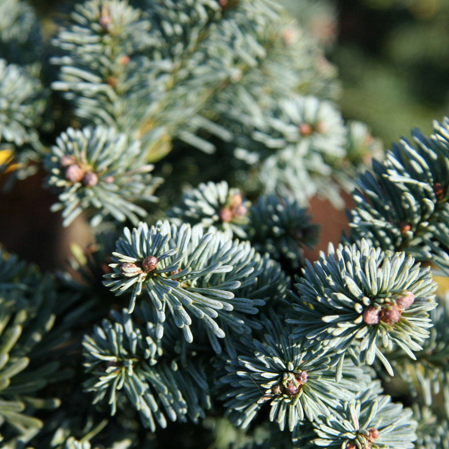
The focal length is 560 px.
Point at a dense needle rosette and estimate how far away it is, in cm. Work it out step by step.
Location: (185, 274)
Endpoints: (114, 253), (263, 300)
Span in the image = sqrt((263 - 114)**2 + (300 - 253)**2) = 156 px
True span ~ 4.2 cm
Depth = focal length * true span / span in the image = 560 * 4.2 / 156 = 15.1 cm
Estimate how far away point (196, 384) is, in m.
0.167
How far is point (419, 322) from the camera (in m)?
0.145
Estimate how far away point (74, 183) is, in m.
0.181
